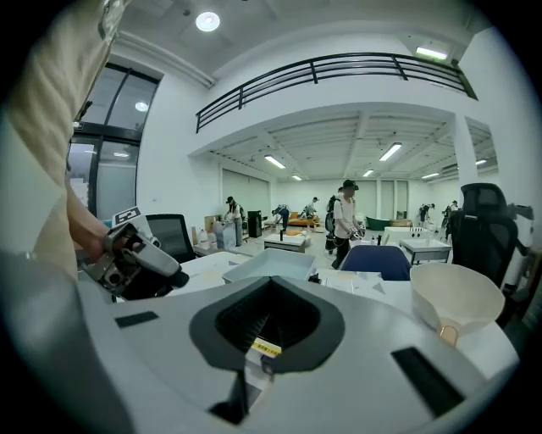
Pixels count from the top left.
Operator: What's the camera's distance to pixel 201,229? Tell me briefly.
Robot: From the lens, pixel 201,229 is about 3.3m away.
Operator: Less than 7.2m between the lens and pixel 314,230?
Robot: yes
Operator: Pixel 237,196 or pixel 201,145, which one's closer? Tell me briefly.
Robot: Between pixel 237,196 and pixel 201,145, the nearer to the camera turns out to be pixel 201,145.
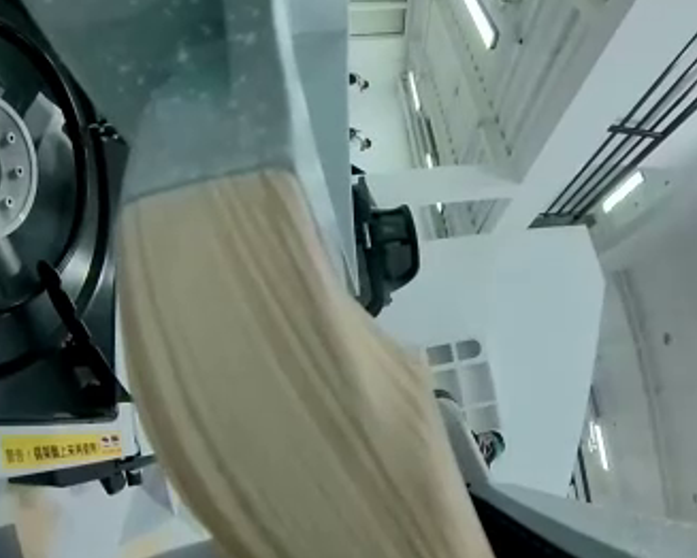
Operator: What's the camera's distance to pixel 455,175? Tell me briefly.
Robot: From the lens, pixel 455,175 is about 2.6m away.
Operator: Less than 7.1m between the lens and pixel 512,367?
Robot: yes
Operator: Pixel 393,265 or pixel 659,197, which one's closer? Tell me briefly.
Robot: Between pixel 393,265 and pixel 659,197, the nearer to the camera turns out to be pixel 393,265.
